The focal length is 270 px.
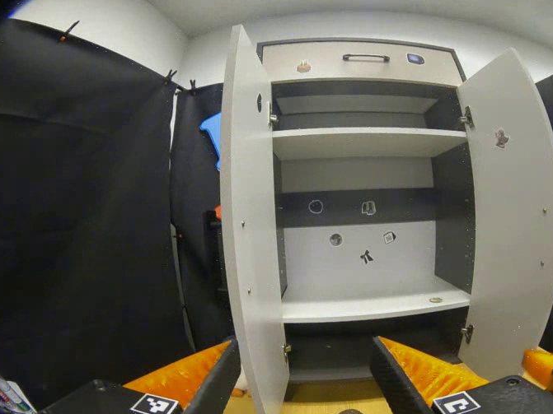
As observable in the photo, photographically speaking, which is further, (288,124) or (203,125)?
(203,125)

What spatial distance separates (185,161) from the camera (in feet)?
3.95

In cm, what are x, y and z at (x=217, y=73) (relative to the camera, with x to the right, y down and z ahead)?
(-37.1, -91.1, 137.6)

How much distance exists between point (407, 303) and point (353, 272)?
24.6 centimetres

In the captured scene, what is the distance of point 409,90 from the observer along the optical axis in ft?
1.88

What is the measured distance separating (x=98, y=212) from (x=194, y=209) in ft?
1.61

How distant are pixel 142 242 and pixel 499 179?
115.4 centimetres

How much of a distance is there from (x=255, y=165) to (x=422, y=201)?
0.60m

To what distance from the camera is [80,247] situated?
664 millimetres

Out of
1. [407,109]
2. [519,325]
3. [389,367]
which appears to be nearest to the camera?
[389,367]

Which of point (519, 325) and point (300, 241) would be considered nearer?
point (519, 325)

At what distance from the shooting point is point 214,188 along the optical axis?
4.049 feet

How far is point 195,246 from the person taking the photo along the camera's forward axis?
1184 millimetres

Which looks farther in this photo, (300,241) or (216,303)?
(216,303)

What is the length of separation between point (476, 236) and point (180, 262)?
3.863 feet

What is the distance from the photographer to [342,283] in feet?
2.48

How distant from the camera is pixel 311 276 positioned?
2.557ft

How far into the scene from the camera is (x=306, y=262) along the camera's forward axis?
78.5cm

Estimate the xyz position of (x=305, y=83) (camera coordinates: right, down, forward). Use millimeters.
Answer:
(62, -347, 583)

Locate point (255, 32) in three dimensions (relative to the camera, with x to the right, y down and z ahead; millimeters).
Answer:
(-187, -1343, 1412)

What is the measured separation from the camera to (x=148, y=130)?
3.319 ft

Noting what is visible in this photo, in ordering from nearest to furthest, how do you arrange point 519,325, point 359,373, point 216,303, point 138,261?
point 519,325, point 359,373, point 138,261, point 216,303

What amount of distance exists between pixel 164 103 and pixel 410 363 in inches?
53.04
